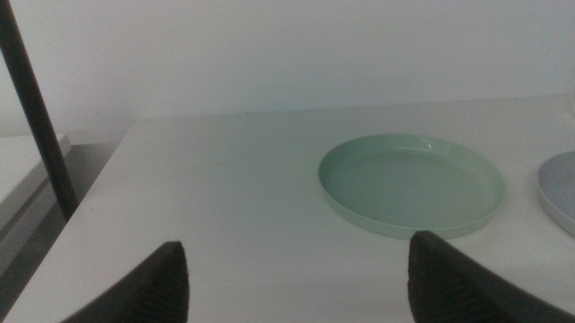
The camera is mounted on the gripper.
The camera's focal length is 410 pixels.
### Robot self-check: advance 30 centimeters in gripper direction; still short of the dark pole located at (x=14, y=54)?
Nope

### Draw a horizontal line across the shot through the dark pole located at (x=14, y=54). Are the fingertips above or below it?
The fingertips appear below the dark pole located at (x=14, y=54) in the shot.

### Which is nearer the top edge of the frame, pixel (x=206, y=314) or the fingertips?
The fingertips are nearer the top of the frame than pixel (x=206, y=314).

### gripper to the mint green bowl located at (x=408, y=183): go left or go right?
For the mint green bowl located at (x=408, y=183), it's right.

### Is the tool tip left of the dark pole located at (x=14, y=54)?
Nope

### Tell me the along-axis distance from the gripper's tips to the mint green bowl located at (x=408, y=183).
Around 29.5 centimeters forward.

